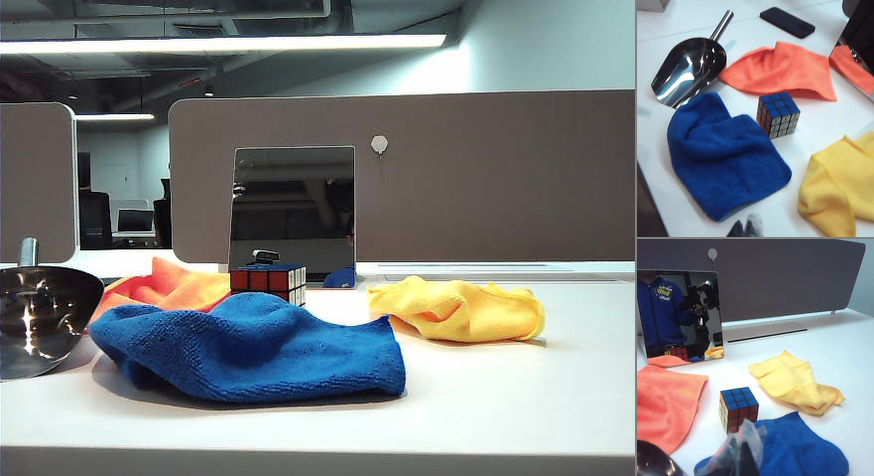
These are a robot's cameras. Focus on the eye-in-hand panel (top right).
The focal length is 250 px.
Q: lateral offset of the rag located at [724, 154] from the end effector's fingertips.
65 millimetres to the left.

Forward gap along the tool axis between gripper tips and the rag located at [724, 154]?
248 millimetres.

